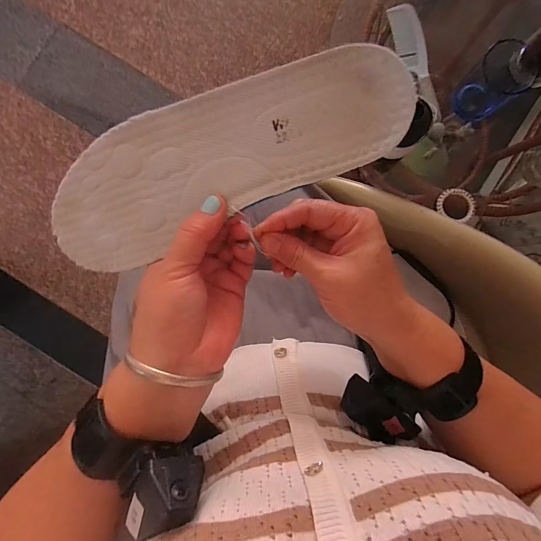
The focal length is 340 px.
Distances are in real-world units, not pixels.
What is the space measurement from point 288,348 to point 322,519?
0.505 feet

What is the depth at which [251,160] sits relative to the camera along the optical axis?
208 mm

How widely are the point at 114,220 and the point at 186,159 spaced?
2.71 inches

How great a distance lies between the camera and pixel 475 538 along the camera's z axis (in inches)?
6.39

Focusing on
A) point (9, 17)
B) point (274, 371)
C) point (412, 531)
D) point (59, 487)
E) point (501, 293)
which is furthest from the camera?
point (9, 17)

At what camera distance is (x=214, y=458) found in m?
0.246

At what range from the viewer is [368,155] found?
0.194 metres

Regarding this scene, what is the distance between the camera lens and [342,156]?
0.197 meters

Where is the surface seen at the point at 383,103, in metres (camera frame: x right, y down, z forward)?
(0.063, -0.092, 0.188)

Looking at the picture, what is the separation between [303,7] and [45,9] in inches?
30.57

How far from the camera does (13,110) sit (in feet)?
3.358

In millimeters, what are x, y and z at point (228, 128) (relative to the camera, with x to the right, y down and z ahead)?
(-26, -87, 208)

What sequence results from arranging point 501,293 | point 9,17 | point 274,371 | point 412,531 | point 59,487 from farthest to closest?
point 9,17, point 501,293, point 274,371, point 59,487, point 412,531

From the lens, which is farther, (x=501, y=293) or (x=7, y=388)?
(x=7, y=388)

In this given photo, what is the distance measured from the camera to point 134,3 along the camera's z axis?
1.030m

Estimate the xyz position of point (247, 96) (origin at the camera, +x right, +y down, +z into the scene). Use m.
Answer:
(-0.013, -0.103, 0.201)

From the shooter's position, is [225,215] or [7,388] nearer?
[225,215]

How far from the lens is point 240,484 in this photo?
0.676 feet

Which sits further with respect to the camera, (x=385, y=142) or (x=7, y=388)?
(x=7, y=388)

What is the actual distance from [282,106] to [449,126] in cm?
80.2

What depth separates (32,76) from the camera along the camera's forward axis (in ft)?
3.356

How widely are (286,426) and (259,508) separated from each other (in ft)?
0.213

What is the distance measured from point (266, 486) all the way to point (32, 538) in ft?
0.491
